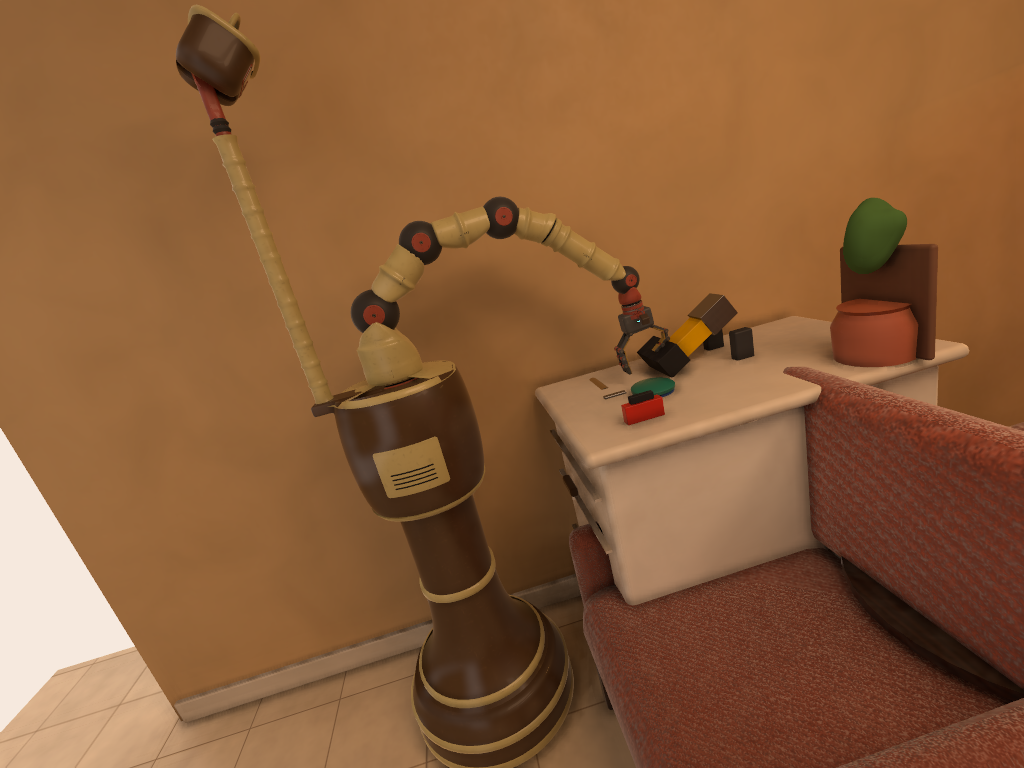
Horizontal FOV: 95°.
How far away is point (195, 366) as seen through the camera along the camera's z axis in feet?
4.92

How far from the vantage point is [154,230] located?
1385mm

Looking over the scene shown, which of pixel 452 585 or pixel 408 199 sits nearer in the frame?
pixel 452 585

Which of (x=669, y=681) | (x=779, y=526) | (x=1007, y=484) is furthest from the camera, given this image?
(x=779, y=526)

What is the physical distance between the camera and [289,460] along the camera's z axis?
5.339ft

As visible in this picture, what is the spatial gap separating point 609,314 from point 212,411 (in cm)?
139.0

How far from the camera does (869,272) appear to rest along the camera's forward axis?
3.814 feet

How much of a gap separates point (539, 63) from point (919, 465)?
1.44 m

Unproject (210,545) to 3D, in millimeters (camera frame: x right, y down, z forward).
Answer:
(-1076, 577, 1663)

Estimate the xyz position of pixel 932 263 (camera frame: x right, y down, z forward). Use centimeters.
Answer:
(95.7, -27.4, 106.0)

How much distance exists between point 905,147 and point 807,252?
0.49 metres

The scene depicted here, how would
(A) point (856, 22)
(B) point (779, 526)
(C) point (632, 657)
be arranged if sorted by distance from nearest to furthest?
(C) point (632, 657) < (B) point (779, 526) < (A) point (856, 22)

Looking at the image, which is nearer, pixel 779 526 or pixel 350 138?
pixel 779 526

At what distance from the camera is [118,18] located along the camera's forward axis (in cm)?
124.5

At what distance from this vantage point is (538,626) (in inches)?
61.81

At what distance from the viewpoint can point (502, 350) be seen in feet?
5.39

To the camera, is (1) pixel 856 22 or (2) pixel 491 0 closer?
(2) pixel 491 0

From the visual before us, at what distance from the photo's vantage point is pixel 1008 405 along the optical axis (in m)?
2.06

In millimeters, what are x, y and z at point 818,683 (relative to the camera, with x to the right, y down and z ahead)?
(635, 621, 966)

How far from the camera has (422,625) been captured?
6.135 ft

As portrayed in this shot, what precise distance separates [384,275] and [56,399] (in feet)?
3.85

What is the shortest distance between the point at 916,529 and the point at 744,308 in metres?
0.98

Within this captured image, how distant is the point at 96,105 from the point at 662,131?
166.2cm
